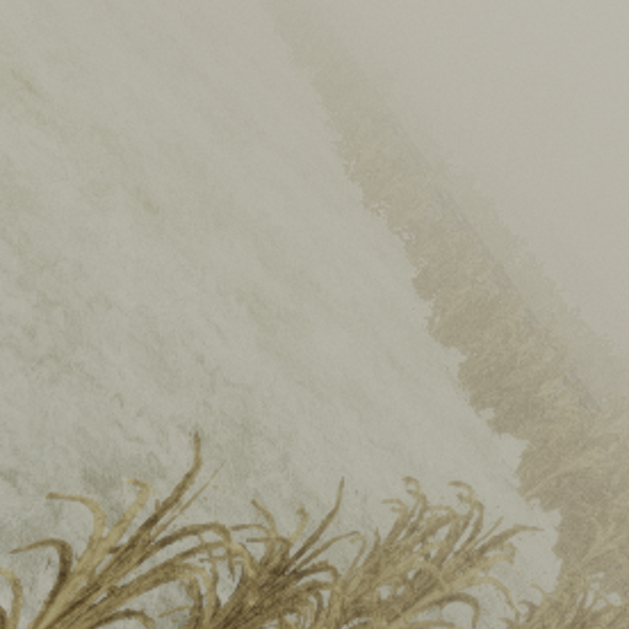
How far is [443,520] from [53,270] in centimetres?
424

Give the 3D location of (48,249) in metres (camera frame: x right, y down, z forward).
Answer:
(-2.57, -0.71, 7.49)

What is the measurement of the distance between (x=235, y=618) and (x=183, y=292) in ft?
15.2

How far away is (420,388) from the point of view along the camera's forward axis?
12.9m

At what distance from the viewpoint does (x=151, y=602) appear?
18.4 ft

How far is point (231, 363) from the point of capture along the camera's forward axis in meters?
8.64

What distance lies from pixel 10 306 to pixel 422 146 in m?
27.3

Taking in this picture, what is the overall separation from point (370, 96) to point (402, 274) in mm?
9218

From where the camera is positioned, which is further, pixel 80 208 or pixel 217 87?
pixel 217 87

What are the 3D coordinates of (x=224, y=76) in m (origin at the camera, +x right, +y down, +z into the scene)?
(-2.24, -6.06, 17.90)

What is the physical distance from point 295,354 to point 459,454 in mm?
3736

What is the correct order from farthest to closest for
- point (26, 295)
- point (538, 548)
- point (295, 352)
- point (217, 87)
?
point (217, 87)
point (538, 548)
point (295, 352)
point (26, 295)

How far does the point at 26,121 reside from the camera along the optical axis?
29.1 feet

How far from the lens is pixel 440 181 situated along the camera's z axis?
68.9 feet

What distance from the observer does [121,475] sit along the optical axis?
20.3 ft

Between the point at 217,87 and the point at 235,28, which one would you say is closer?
the point at 217,87

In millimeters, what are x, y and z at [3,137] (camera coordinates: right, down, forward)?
(-3406, -2019, 8252)

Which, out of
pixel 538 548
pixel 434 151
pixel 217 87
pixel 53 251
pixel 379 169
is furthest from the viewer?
pixel 434 151

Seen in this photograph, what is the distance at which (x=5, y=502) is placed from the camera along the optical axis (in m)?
5.24

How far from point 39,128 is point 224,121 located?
6581mm

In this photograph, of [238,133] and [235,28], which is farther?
[235,28]

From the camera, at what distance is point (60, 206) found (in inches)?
322
